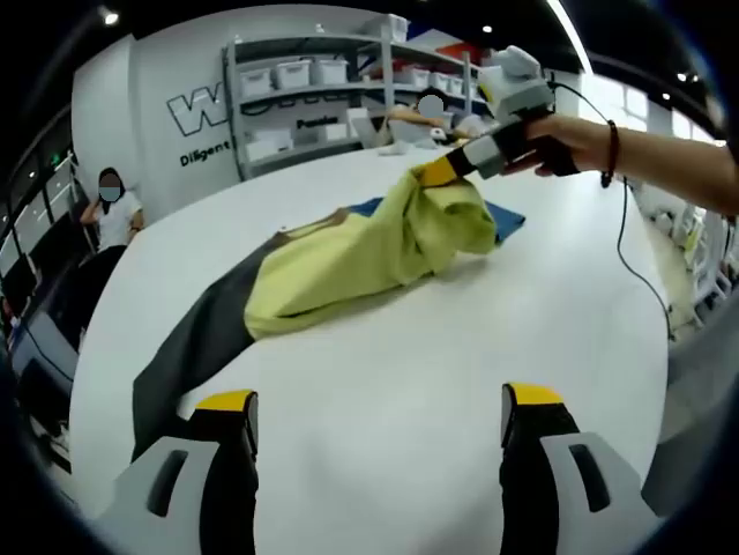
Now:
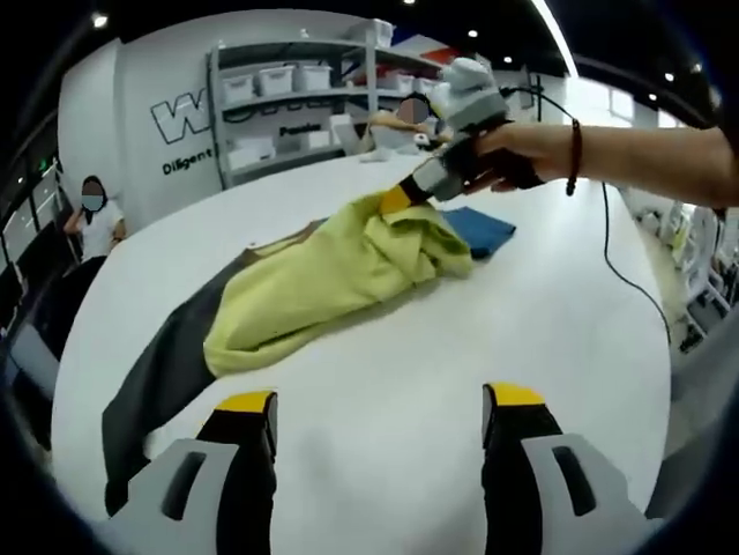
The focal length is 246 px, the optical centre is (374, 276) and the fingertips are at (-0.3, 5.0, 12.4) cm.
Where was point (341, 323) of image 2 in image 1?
[370, 299]
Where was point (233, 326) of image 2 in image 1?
[271, 296]
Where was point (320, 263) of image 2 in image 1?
[353, 241]
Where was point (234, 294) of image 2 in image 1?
[270, 269]
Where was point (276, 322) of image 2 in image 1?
[311, 294]
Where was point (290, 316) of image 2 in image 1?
[324, 289]
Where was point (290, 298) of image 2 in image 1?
[325, 273]
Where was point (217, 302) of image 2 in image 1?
[254, 276]
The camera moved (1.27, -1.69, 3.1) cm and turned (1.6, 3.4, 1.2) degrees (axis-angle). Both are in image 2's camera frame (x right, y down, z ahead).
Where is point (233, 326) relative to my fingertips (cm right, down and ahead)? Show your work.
In image 1: (271, 296)
Lens distortion: too large to triangulate
Estimated depth ≈ 19.5 cm
Right of the camera ≈ -12.8 cm
Down from the camera ≈ 4.6 cm
From the fingertips = (right, down, depth) - fingertips = (-12.8, 4.6, 19.5) - (-0.3, 5.0, 12.4) = (-12.5, -0.4, 7.1) cm
If I closed now, would that point be between the fingertips? no
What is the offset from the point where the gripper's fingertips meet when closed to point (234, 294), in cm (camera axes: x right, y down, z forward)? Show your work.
In image 1: (270, 269)
Lens distortion: too large to triangulate
Estimated depth ≈ 24.6 cm
Right of the camera ≈ -15.8 cm
Down from the camera ≈ 2.0 cm
From the fingertips = (right, down, depth) - fingertips = (-15.8, 2.0, 24.6) - (-0.3, 5.0, 12.4) = (-15.5, -3.0, 12.2) cm
If I closed now, would that point be between the fingertips? no
